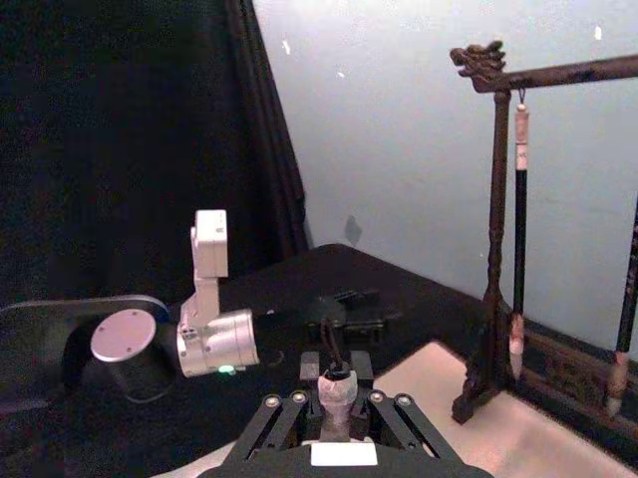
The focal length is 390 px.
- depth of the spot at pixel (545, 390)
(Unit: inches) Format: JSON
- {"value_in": 14.7}
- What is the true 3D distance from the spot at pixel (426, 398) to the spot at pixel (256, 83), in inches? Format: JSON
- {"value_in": 30.5}
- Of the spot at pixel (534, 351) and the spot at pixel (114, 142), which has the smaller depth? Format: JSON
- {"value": "spot at pixel (534, 351)"}
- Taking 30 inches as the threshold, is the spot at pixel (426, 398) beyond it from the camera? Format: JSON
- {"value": false}
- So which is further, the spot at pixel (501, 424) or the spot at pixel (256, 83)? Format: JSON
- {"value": "spot at pixel (256, 83)"}
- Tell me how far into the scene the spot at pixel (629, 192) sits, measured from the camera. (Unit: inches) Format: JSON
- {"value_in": 16.0}
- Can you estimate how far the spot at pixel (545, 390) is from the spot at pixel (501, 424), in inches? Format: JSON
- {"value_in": 2.5}
